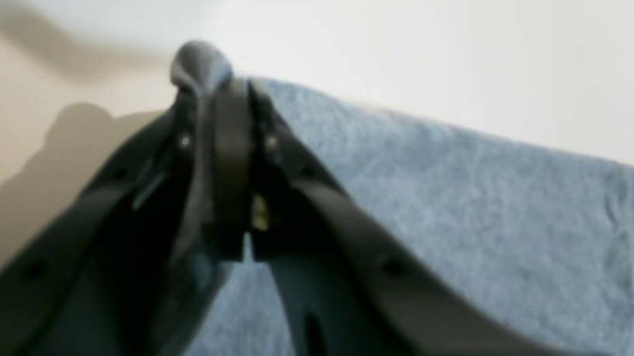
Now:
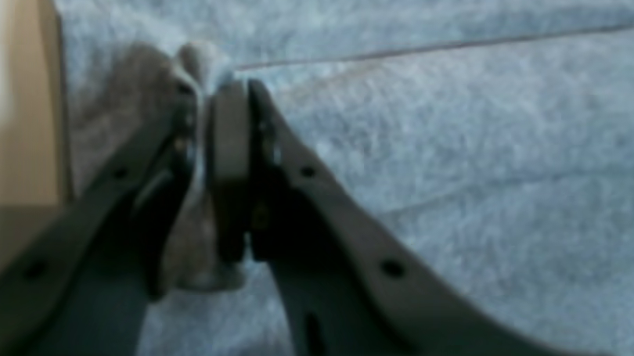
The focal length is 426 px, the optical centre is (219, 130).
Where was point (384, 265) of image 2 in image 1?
on the gripper
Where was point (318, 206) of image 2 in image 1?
on the gripper
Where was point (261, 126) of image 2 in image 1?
on the gripper
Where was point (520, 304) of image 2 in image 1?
out of view
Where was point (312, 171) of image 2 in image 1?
on the gripper
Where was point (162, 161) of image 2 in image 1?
on the gripper
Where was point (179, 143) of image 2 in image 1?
on the gripper
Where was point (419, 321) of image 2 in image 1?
on the gripper
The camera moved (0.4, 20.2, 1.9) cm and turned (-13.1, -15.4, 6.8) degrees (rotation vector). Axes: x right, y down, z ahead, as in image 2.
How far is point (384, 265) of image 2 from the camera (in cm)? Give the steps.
Same point in image 1: it moves with the camera, so can't triangulate
Depth by eye ≈ 6.4 cm
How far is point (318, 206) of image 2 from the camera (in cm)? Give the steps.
Same point in image 1: it moves with the camera, so can't triangulate
Depth by eye ≈ 7.6 cm
